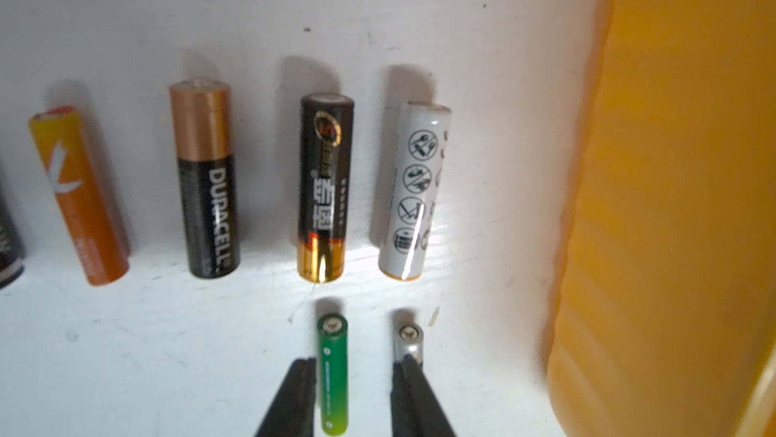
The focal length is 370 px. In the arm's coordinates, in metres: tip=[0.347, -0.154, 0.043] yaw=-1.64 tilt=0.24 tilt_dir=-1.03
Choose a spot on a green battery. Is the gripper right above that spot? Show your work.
Green battery: at (331, 324)
Going straight down, the gripper lands at: (340, 294)
Error right in the picture ≈ -0.004 m
Error up in the picture ≈ -0.006 m
Picture right, in the arm's axes = (cos(yaw), sin(yaw)) = (cos(-1.64), sin(-1.64)) = (-0.069, -0.998)
Picture up, in the arm's axes = (-sin(yaw), cos(yaw)) = (0.998, -0.069)
Move = error right × picture right + error up × picture up = -0.004 × (-0.069, -0.998) + (-0.006) × (0.998, -0.069) = (-0.006, 0.004) m
New position = tip + move = (0.347, -0.154) + (-0.006, 0.004) = (0.341, -0.150) m
Length of the move = √((-0.006)² + 0.004²) = 0.007 m
Lined up (within 0.02 m)? 0.007 < 0.02, so yes
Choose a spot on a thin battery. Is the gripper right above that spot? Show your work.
Thin battery: at (206, 185)
Going straight down, the gripper lands at: (340, 294)
Error right in the picture ≈ -0.033 m
Error up in the picture ≈ 0.046 m
Picture right, in the arm's axes = (cos(yaw), sin(yaw)) = (cos(-1.64), sin(-1.64)) = (-0.069, -0.998)
Picture up, in the arm's axes = (-sin(yaw), cos(yaw)) = (0.998, -0.069)
Move = error right × picture right + error up × picture up = -0.033 × (-0.069, -0.998) + 0.046 × (0.998, -0.069) = (0.048, 0.030) m
New position = tip + move = (0.347, -0.154) + (0.048, 0.030) = (0.395, -0.124) m
Length of the move = √(0.048² + 0.030²) = 0.057 m
Lined up (within 0.02 m)? 0.057 ≥ 0.02, so no
